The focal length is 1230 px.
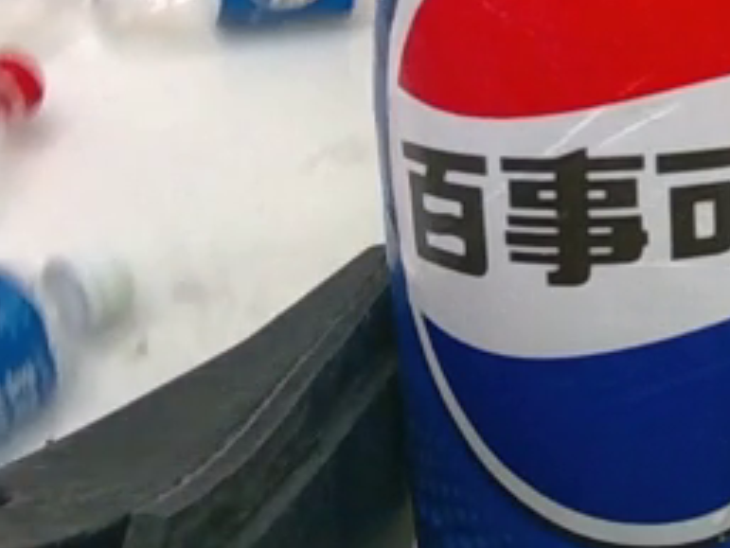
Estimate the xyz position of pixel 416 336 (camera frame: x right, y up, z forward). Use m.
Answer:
(0.005, -0.005, 0.109)

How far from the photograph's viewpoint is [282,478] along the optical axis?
0.093 meters

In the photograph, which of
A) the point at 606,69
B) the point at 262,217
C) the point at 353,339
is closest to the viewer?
the point at 606,69

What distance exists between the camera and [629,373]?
9.6 centimetres

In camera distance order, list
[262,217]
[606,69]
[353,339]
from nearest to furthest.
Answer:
[606,69] < [353,339] < [262,217]

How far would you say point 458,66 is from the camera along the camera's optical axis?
0.092m

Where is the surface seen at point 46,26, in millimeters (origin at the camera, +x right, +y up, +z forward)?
(-170, 137, 716)

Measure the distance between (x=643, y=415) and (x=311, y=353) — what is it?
3.0cm

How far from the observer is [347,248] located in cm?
62.0

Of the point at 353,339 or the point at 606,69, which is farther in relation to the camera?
the point at 353,339

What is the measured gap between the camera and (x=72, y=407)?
22.01 inches

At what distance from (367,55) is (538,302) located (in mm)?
639

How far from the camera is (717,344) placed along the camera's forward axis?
0.096 m

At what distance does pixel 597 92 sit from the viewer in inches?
3.47

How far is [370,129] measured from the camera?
0.679m

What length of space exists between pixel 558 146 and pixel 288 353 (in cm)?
3.3

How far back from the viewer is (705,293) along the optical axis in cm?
9.4

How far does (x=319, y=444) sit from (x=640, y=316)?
0.027m

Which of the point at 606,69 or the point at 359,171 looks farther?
the point at 359,171

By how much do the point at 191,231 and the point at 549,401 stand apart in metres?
0.537

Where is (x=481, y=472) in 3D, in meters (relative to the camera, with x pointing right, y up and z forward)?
(0.010, -0.017, 0.107)
